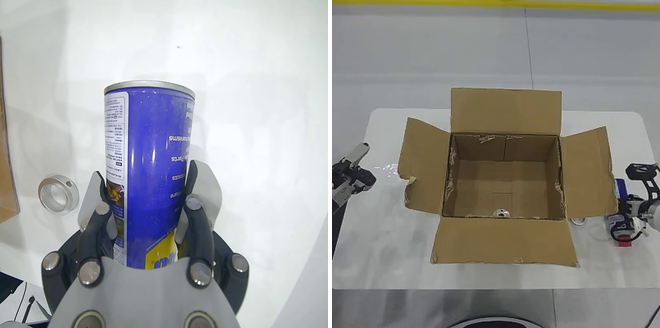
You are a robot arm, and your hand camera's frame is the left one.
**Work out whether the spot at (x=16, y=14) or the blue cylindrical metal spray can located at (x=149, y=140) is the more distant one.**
spot at (x=16, y=14)

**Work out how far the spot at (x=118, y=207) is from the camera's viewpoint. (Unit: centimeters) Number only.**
9.2

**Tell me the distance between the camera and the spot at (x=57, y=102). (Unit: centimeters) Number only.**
15.7

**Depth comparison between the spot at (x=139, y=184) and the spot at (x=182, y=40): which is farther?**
spot at (x=182, y=40)

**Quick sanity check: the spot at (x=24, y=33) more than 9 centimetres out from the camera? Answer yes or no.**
yes

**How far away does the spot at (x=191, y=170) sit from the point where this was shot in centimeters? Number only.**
10.4

